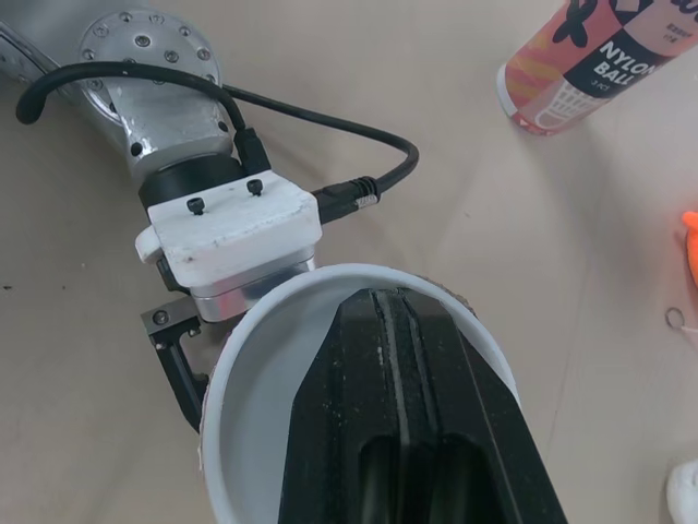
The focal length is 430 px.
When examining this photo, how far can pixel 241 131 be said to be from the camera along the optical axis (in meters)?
0.200

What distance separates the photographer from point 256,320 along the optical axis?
86 mm

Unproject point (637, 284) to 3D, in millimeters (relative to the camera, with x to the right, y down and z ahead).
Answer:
(213, 16, 316)

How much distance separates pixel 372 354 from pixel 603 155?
1.118ft

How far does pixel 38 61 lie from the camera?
0.167 meters

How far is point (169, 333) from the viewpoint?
175 mm

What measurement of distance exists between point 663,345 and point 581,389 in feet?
0.274

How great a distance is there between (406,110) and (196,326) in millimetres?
194

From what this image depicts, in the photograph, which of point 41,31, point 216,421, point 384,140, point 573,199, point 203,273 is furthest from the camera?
point 573,199

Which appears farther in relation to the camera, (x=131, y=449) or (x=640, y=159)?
(x=640, y=159)

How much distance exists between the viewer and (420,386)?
0.206 feet

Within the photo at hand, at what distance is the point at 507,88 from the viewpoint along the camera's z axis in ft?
0.989

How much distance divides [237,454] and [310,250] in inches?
2.86

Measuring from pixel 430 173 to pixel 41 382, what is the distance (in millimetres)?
242

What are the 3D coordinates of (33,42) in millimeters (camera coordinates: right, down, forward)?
(-122, -85, 165)

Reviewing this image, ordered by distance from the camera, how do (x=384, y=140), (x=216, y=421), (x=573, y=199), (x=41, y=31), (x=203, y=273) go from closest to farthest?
1. (x=216, y=421)
2. (x=203, y=273)
3. (x=41, y=31)
4. (x=384, y=140)
5. (x=573, y=199)

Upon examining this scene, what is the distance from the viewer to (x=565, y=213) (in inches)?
12.17

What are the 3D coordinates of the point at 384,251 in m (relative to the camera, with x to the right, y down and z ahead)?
(0.021, -0.007, 0.262)

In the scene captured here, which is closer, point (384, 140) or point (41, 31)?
point (41, 31)

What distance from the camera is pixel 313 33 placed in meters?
0.276

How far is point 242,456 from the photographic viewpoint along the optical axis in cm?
8.1

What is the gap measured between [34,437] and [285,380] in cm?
17.2

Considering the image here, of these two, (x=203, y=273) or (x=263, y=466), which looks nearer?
(x=263, y=466)
